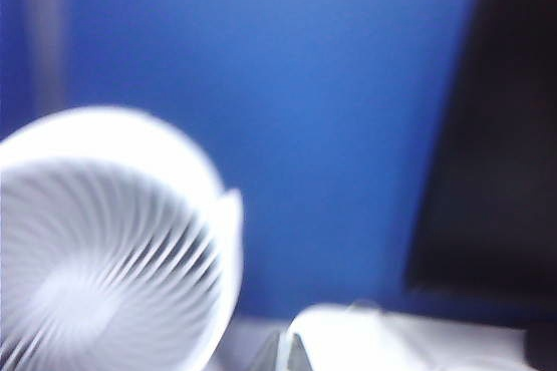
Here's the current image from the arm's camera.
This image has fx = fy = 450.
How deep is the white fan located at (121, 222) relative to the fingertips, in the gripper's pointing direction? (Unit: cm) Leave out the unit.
16.3
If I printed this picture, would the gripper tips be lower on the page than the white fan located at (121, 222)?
yes
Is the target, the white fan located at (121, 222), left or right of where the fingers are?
left
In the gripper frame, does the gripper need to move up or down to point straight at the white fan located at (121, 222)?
down
